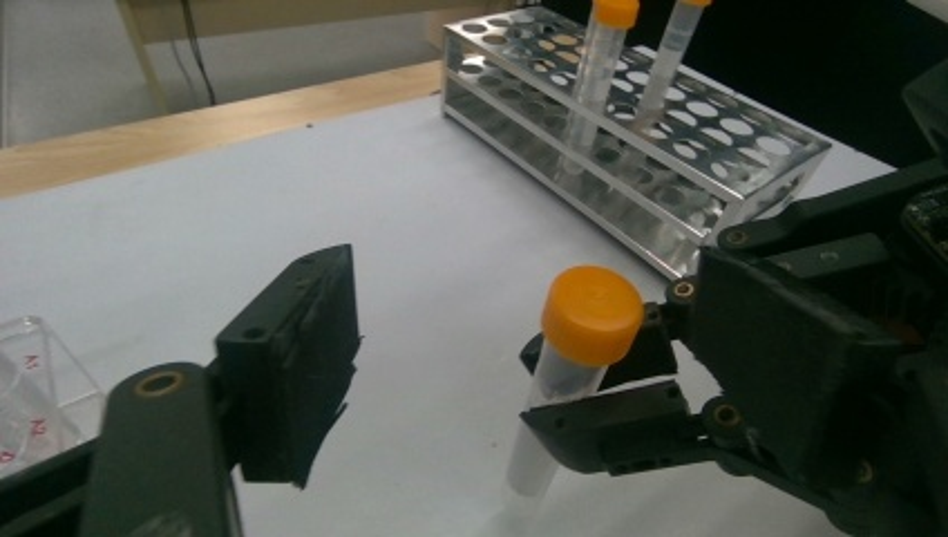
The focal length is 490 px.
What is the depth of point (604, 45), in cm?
26.1
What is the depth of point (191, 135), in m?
0.39
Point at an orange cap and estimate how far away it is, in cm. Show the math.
Position in the image: (593, 309)
Opposite edges: (545, 300), (637, 331)
Apparent size = √((637 - 545)² + (331 - 300)²) = 97 px
Real size ≈ 2.0 cm
Depth = focal length × real size / apparent size = 490 × 2.0 / 97 = 10.1 cm
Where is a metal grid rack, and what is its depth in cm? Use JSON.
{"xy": [683, 177], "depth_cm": 26.6}
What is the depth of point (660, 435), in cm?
10.9
